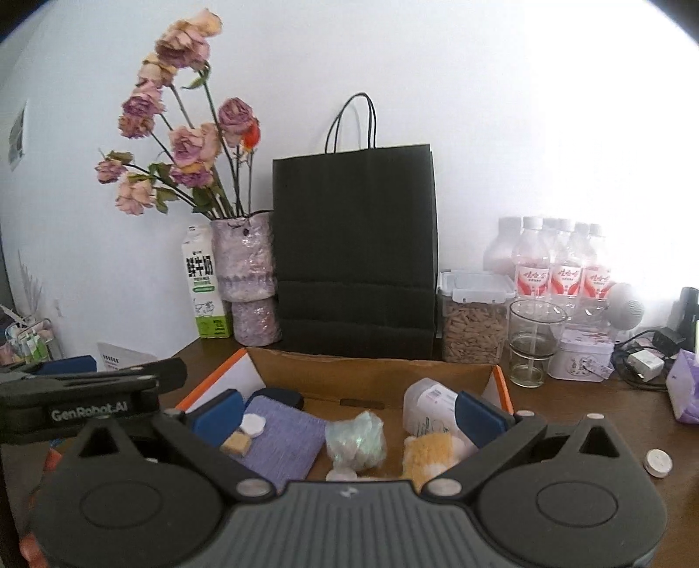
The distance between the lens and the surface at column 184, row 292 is 75 centimetres.
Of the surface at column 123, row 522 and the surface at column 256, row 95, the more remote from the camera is the surface at column 256, row 95.
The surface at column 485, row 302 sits 43 centimetres from the camera.
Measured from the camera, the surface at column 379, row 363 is 38 centimetres away.
